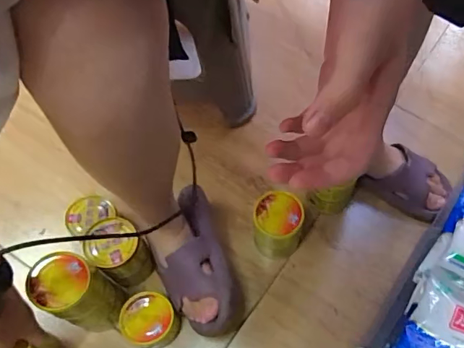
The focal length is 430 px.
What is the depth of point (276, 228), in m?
0.605
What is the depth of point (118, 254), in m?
0.575
